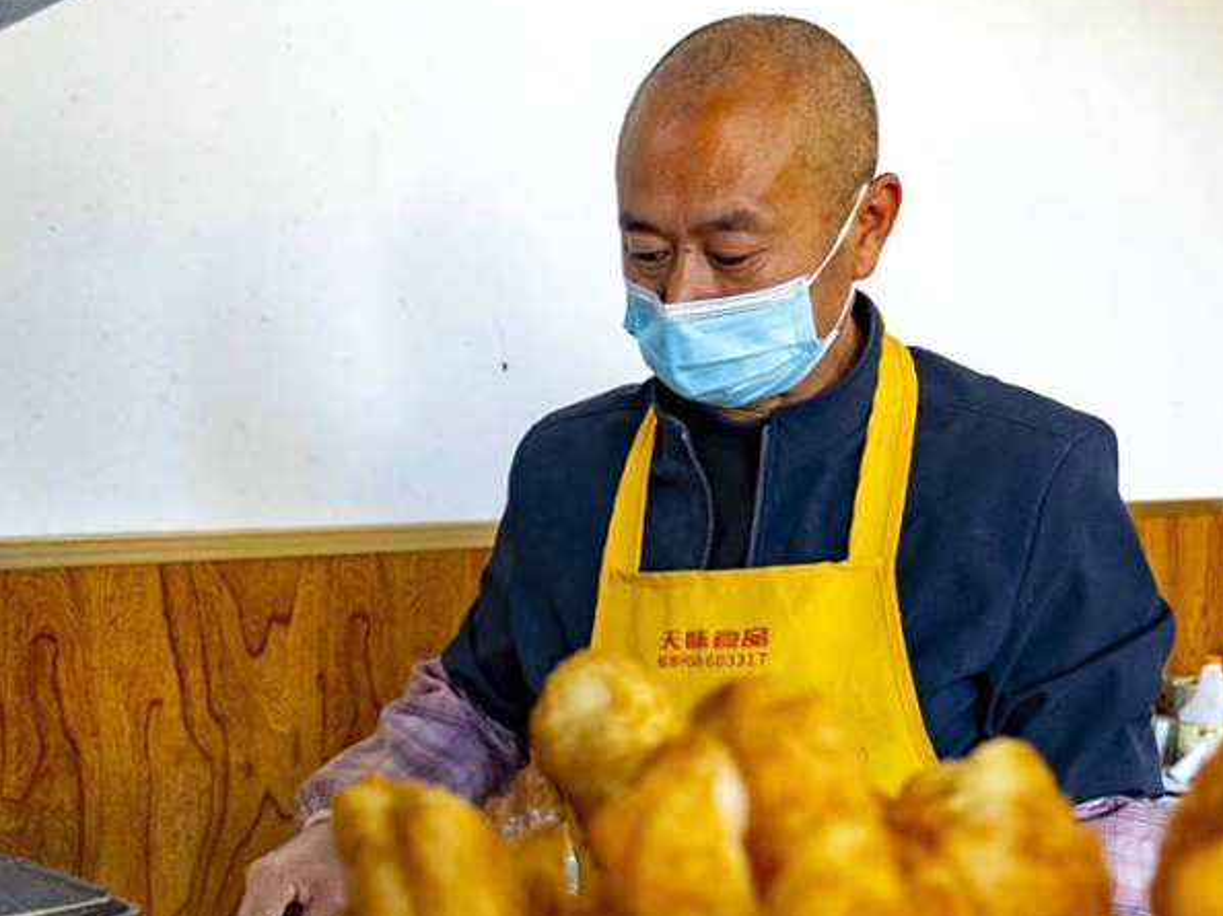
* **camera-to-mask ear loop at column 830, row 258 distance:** 1.28 m
